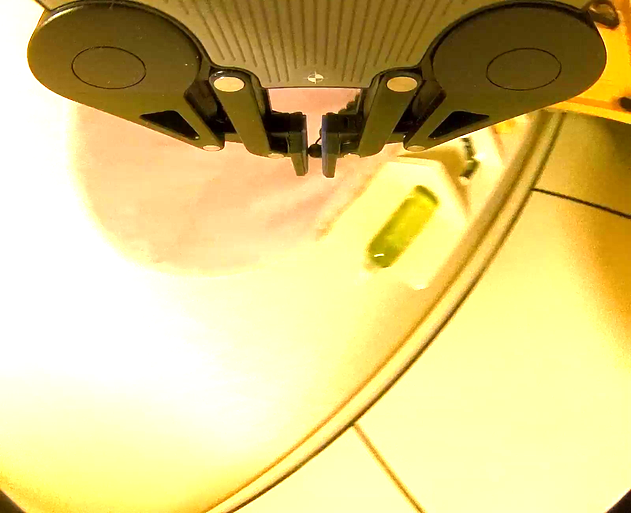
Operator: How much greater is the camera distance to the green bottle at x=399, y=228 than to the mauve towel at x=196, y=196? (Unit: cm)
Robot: 9.5 cm
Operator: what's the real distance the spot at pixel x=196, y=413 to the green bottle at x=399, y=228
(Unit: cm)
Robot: 50.7 cm
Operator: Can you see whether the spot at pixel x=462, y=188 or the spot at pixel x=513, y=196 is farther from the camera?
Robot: the spot at pixel x=513, y=196
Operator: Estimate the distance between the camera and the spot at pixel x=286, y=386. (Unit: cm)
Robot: 51.9 cm
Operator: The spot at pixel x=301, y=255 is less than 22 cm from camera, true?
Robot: no
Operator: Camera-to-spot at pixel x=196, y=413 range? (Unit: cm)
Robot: 46.8 cm
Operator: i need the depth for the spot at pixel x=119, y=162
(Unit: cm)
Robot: 28.5 cm
